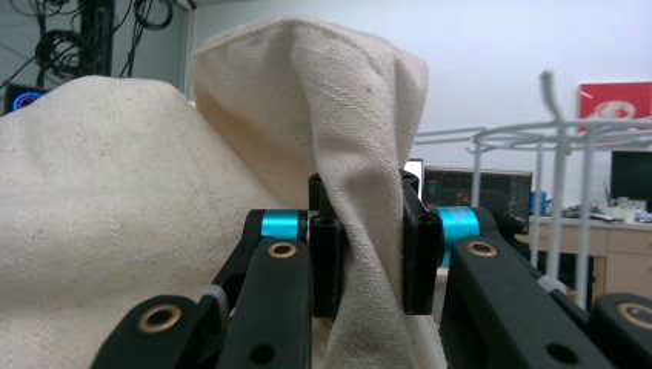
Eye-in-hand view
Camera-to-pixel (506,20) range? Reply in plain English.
Close to 10 feet.

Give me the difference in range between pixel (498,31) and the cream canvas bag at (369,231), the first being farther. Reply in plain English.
The gap is 9 feet.

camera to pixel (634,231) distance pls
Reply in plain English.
Pixel (634,231) sits about 7 feet away.

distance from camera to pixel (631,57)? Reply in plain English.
Somewhere near 9 feet.

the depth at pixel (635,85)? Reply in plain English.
Looks like 9 feet.

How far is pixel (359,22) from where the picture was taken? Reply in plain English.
Roughly 11 feet.

